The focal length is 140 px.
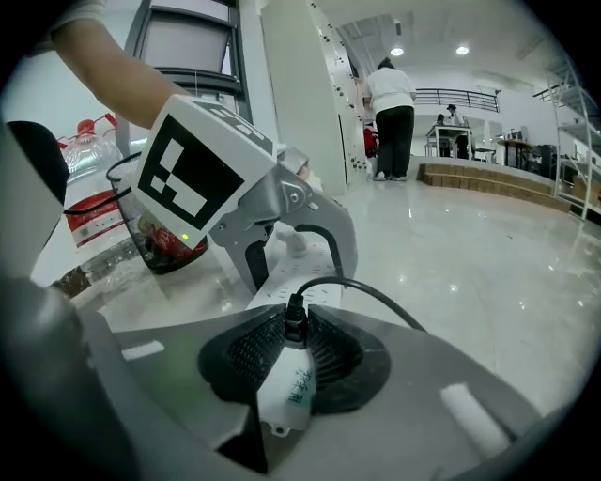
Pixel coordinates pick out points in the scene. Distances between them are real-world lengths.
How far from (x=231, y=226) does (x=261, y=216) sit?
0.047m

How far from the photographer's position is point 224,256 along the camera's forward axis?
0.296m

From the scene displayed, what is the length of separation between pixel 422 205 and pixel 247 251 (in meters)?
0.605

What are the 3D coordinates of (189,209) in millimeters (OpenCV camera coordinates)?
(-70, -17, 76)

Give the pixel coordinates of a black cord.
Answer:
(376,291)

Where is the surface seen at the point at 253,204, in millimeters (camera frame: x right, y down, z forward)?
(-30, -21, 88)

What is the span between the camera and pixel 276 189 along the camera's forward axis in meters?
0.091

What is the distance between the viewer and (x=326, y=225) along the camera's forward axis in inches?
4.88

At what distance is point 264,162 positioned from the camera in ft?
0.228

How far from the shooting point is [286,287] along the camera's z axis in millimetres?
155

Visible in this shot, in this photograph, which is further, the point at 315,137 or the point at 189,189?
the point at 315,137

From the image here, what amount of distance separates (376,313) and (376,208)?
0.425 meters

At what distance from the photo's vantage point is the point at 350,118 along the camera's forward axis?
2.549ft

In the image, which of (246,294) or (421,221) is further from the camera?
(421,221)

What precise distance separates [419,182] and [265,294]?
5.371 ft

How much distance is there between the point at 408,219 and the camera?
33.3cm

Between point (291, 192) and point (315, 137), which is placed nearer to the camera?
point (291, 192)

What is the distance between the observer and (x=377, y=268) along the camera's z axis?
0.193m
